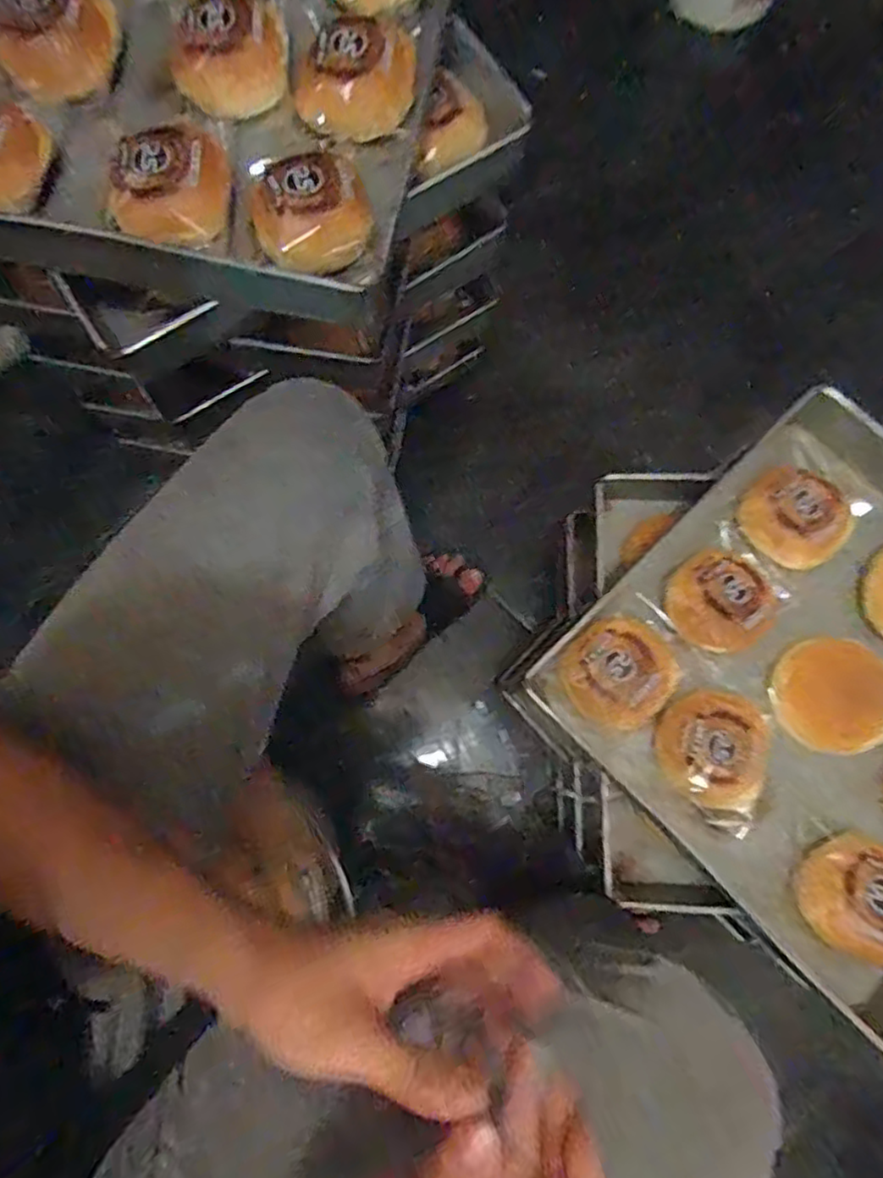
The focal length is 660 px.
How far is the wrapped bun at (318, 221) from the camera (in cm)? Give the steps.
Edges: (318, 149), (318, 276)
True size ≈ 9.7 cm
Apparent size = 276 - 149 = 127 px
Depth = focal length · true size / apparent size = 660 · 9.7 / 127 = 50.4 cm
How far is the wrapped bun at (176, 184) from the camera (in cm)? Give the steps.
Edges: (176, 121), (176, 247)
True size ≈ 9.7 cm
Apparent size = 247 - 121 = 126 px
Depth = focal length · true size / apparent size = 660 · 9.7 / 126 = 50.8 cm
